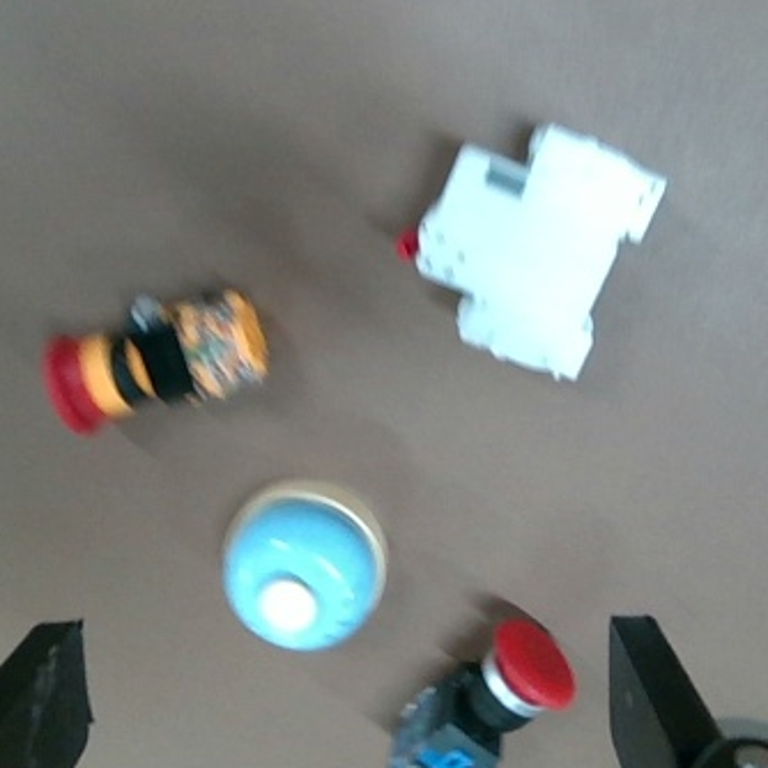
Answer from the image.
[request] how much to nudge the hand left or right for the white breaker near (525, 237)
A. left by 0.052m
B. right by 0.052m
[reply] B.
[request] If the gripper moves 0.3m in the direction it points, is it still short of the white breaker near (525, 237), or not?
A. Yes
B. No
[reply] B.
